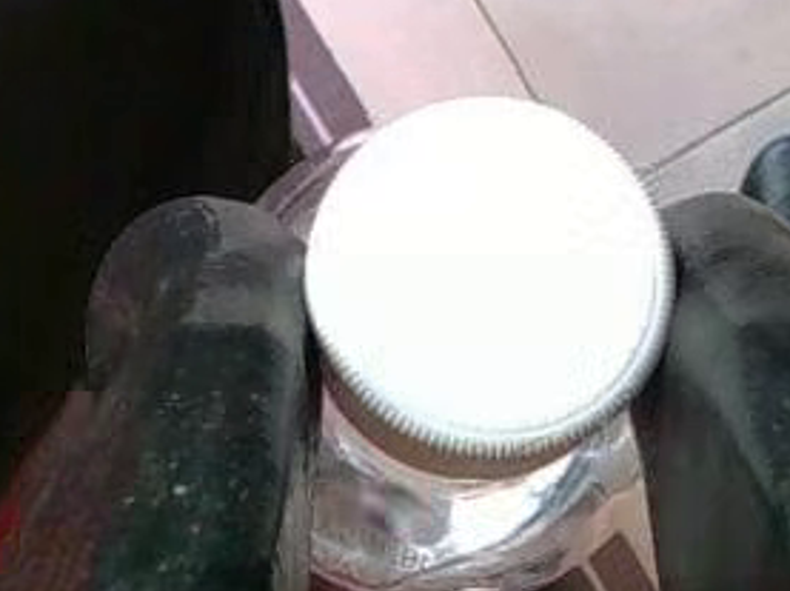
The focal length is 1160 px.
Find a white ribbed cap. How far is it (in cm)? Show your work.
Position in the image: (489, 258)
Edges: (359, 148), (621, 410)
Size in pixels = √((621 - 359)² + (410 - 148)²) = 371 px
Actual size ≈ 2.9 cm
Distance = focal length · actual size / size in pixels = 1160 · 2.9 / 371 = 9.1 cm
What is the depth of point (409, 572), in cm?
12.6
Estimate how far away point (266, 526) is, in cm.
6.1
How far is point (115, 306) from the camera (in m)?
0.088
